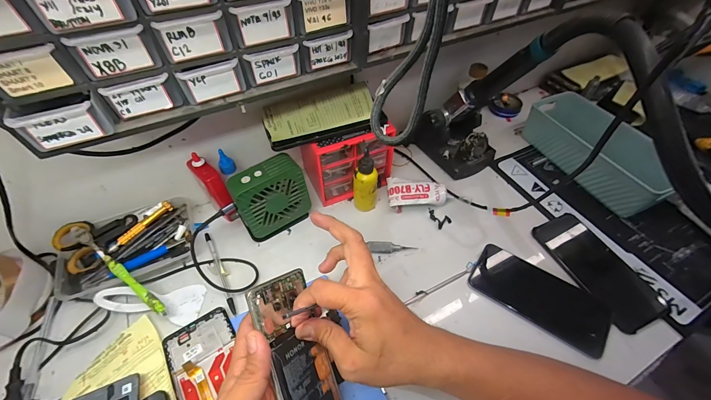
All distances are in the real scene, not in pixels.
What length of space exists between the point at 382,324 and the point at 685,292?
0.442 m

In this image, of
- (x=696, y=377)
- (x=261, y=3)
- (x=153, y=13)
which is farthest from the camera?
(x=696, y=377)

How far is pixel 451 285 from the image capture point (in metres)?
0.410

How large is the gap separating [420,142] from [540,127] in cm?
22.3

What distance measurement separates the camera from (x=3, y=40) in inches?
7.60

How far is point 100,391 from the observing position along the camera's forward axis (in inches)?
12.50

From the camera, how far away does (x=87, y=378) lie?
33.6cm

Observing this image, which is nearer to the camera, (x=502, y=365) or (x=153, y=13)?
(x=153, y=13)

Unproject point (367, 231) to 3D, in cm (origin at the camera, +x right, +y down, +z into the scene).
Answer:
(1.9, 4.9, 46.9)

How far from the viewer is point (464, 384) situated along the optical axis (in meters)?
0.258

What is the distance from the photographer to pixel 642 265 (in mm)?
424

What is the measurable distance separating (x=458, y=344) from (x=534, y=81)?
706 millimetres

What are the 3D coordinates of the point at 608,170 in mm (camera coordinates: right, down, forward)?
(392, -45, 468)

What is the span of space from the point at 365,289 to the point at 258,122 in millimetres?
303

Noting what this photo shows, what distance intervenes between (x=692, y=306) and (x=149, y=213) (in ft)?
2.456

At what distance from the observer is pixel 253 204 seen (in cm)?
39.9

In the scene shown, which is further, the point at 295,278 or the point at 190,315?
the point at 190,315

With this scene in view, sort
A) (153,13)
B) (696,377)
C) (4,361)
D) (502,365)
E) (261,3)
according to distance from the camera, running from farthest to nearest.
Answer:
1. (696,377)
2. (4,361)
3. (502,365)
4. (261,3)
5. (153,13)

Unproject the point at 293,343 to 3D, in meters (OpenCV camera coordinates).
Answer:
(-0.057, 0.131, 0.275)

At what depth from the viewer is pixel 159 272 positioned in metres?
0.418

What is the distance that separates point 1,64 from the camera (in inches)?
7.84

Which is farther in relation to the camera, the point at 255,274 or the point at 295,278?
the point at 255,274

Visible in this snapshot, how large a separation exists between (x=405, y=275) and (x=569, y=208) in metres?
0.292
